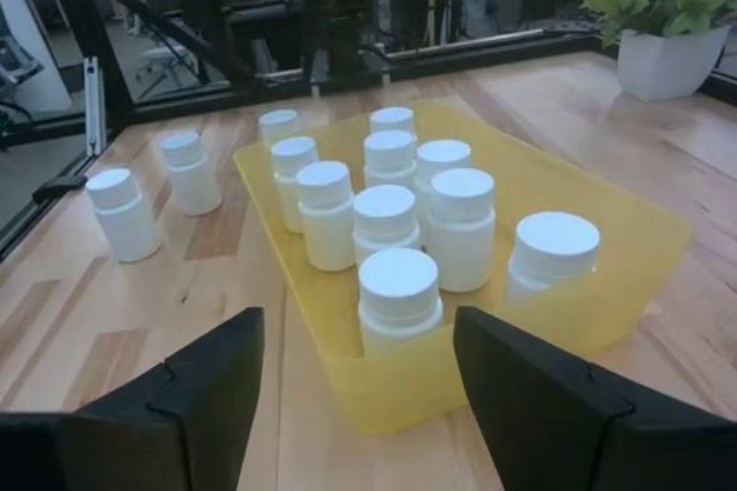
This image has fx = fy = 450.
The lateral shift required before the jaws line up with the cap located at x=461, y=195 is 6.9 cm right.
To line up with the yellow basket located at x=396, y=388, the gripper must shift right.
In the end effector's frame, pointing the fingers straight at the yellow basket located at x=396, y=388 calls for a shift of 2.3 cm right and 7.0 cm down.
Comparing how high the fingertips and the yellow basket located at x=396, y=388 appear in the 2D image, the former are higher.
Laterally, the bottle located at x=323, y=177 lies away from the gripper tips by 0.8 cm left.
